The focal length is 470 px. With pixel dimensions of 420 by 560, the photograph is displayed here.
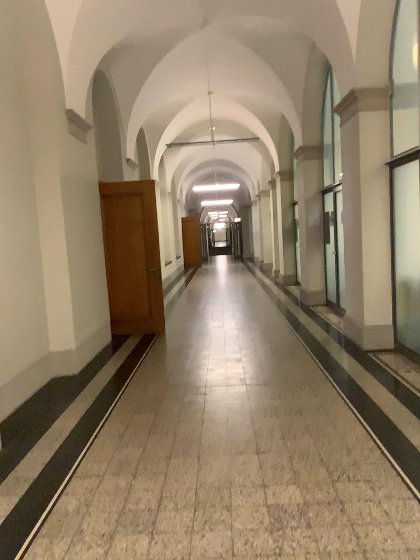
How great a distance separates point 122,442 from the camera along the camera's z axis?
11.2 ft

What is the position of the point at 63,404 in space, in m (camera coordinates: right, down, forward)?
(-1.34, 1.15, 4.23)

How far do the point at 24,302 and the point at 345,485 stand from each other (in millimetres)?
3369

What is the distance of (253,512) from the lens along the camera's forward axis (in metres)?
2.49

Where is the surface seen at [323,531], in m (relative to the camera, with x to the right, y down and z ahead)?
(0.56, 1.25, 2.31)

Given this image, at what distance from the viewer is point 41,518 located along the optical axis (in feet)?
8.32

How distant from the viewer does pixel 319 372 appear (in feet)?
15.8

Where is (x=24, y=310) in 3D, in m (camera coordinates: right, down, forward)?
(-1.83, 0.32, 4.57)

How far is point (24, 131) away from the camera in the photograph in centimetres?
479

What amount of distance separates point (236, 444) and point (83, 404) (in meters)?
1.62

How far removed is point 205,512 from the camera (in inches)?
99.1

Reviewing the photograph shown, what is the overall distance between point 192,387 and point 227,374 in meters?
0.48

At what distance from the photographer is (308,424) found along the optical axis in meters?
3.56

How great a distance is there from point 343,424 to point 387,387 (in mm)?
875

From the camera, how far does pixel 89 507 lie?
8.59ft

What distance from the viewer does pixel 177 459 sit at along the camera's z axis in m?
3.13
